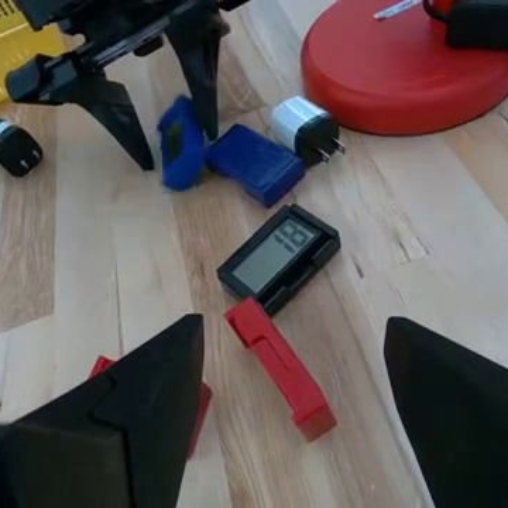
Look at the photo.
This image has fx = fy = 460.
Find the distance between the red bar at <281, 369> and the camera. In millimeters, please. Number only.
193
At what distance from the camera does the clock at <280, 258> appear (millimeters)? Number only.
250
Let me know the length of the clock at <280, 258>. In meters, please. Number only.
0.062
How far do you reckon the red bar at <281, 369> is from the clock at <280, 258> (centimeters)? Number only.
7.3
